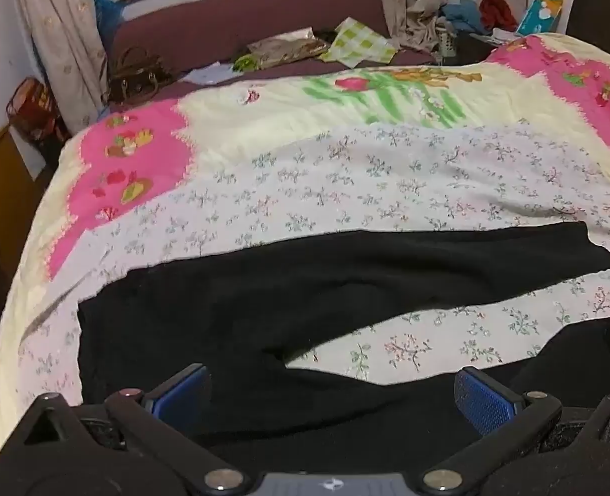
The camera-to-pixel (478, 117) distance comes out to 70.6 centimetres.
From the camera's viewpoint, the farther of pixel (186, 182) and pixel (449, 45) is pixel (449, 45).
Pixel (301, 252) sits 42.7 centimetres from the camera.
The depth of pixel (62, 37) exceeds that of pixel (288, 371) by 104.1 centimetres.
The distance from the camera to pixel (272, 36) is 173.7 centimetres.
